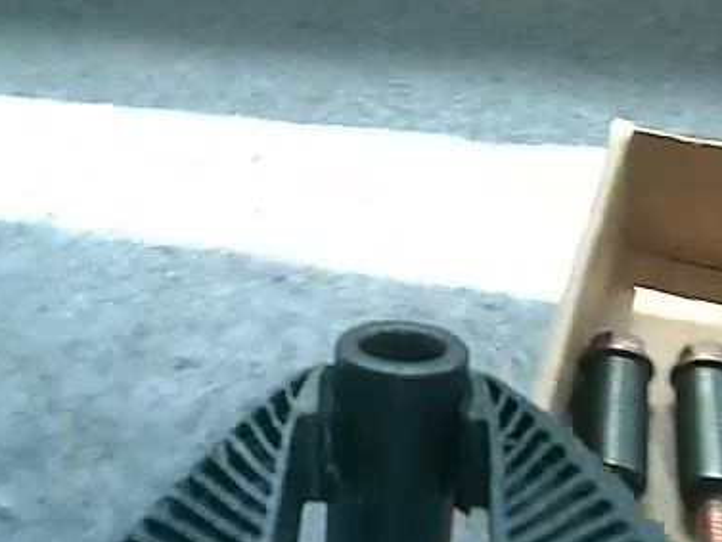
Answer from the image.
the surface at [226, 280] camera range: 11.2 inches
the surface at [686, 146] range from camera: 9.7 inches
the surface at [470, 395] depth (from camera): 4.7 inches
lens-to-surface at [85, 113] distance: 14.0 inches
depth reading for the surface at [644, 353]: 9.0 inches
